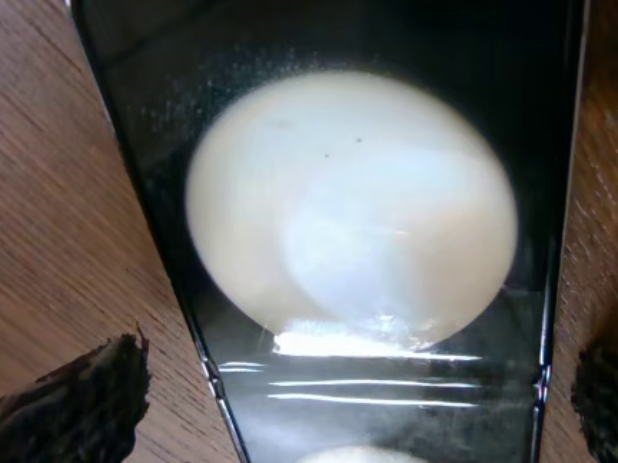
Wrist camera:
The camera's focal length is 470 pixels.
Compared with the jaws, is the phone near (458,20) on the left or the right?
Right.

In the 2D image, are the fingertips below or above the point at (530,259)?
Below.

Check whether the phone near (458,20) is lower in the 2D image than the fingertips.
No.

